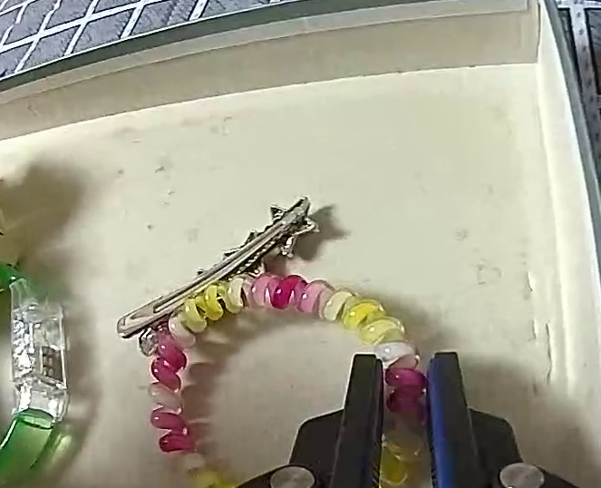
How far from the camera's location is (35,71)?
20.0cm

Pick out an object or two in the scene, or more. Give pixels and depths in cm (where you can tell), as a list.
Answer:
- metal hair clip [233, 263]: 15.3 cm
- cream tray [415, 122]: 16.4 cm
- pink-yellow coil bracelet [271, 297]

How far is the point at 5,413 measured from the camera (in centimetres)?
16.7

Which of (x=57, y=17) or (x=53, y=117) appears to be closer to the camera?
(x=53, y=117)

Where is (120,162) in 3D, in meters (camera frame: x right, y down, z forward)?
(-0.068, -0.029, 0.199)

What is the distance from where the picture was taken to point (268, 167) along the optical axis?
0.174 meters

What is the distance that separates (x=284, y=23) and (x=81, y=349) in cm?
12.0

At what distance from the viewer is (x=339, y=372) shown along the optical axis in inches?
5.38

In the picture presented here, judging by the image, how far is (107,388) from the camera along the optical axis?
15.8 centimetres

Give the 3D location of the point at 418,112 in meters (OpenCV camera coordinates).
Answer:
(0.035, -0.041, 0.165)

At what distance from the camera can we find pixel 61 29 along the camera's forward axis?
27.6 centimetres

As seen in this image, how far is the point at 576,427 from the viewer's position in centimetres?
11.2

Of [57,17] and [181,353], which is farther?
[57,17]

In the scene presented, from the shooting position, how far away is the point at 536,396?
118 millimetres

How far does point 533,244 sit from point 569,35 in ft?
0.265

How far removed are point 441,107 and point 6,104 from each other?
183 mm

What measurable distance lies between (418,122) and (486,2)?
0.042m

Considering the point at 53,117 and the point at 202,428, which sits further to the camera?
the point at 53,117
